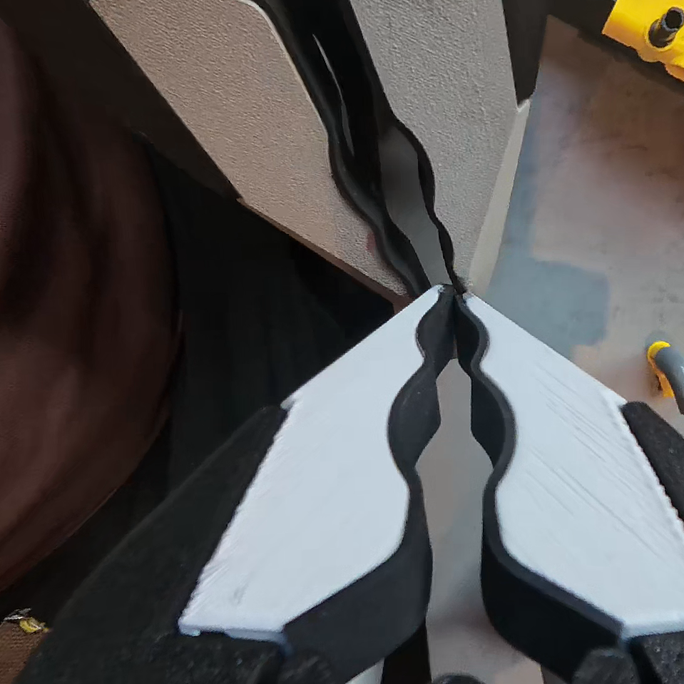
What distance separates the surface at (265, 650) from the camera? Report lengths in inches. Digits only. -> 2.5
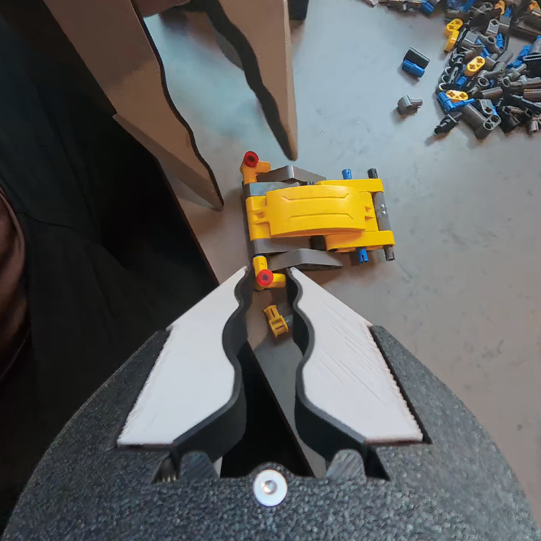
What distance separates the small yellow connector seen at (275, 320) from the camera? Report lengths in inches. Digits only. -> 5.8
